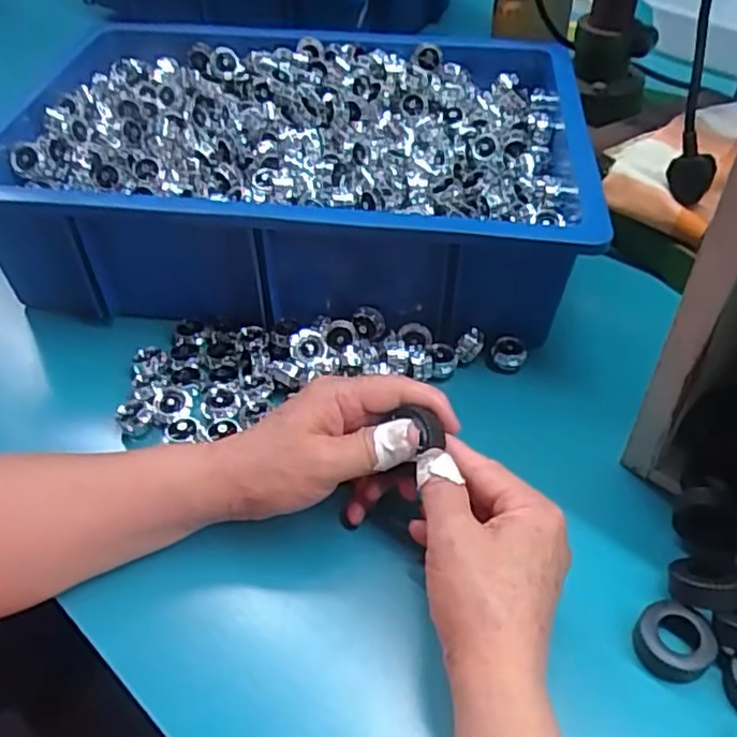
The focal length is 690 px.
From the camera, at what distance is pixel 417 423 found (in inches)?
14.96

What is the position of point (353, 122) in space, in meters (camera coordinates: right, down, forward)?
(-0.013, -0.213, 0.604)

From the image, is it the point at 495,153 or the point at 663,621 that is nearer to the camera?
the point at 663,621

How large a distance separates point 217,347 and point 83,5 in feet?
3.767

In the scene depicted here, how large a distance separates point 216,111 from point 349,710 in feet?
1.825

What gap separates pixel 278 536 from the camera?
41.0 centimetres

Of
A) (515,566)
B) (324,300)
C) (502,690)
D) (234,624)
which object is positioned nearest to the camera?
(502,690)

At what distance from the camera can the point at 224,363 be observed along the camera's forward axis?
1.639 ft

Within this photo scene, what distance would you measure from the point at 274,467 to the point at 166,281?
0.233m

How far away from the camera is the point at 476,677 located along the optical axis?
28.0 centimetres

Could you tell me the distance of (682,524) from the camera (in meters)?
0.396

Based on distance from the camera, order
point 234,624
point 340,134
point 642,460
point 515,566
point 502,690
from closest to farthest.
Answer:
point 502,690
point 515,566
point 234,624
point 642,460
point 340,134

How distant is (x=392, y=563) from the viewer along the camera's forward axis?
39.3 centimetres

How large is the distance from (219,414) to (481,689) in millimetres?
255

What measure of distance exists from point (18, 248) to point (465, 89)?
0.413 m

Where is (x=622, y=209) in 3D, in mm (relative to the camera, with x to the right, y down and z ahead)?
(212, -132, 577)

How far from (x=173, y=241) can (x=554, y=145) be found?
1.069 ft

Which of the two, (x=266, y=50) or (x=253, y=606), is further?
(x=266, y=50)

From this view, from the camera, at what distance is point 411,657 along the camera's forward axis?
0.366m

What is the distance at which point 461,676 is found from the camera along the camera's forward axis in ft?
0.932

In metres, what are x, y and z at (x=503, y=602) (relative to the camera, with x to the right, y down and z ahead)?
(0.057, 0.099, 0.290)

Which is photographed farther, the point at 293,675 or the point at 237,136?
the point at 237,136

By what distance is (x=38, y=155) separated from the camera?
57.9 cm
